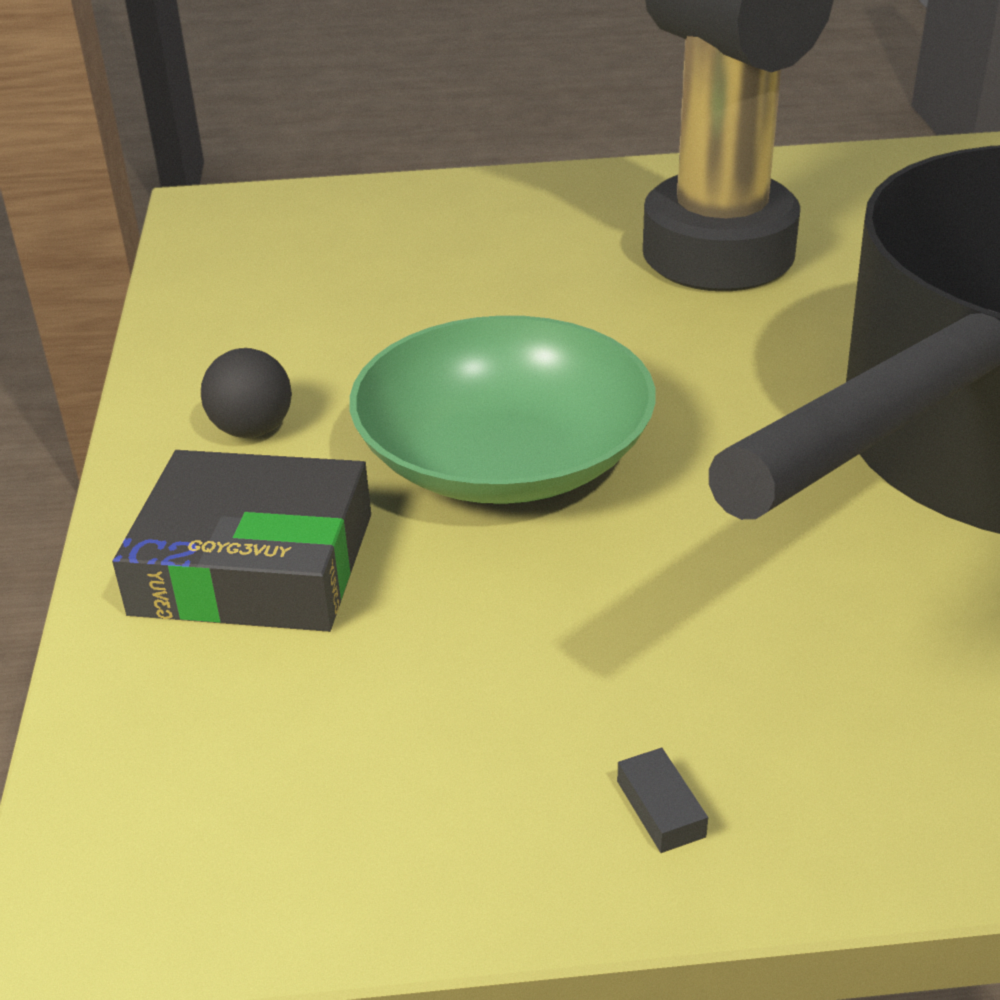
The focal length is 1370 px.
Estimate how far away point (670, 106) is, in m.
3.316
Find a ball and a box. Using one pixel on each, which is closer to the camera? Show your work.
Ball: pixel (246, 392), depth ≈ 59.0 cm
Box: pixel (246, 540), depth ≈ 51.2 cm
Depths: 51.2 < 59.0
Closer: box
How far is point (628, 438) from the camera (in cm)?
55.1
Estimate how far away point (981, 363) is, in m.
0.480
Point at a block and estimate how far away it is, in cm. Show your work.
Location: (662, 800)
Opposite edges: (636, 756), (689, 843)
Size in pixels = √((689 - 636)² + (843 - 756)²) = 102 px
True size ≈ 3.3 cm
Distance = focal length · true size / size in pixels = 1370 · 3.3 / 102 = 44.3 cm
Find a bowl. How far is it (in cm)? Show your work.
Location: (502, 407)
Opposite edges: (353, 421), (655, 396)
Size in pixels = √((655 - 353)² + (421 - 396)²) = 303 px
True size ≈ 12.6 cm
Distance = focal length · true size / size in pixels = 1370 · 12.6 / 303 = 57.0 cm
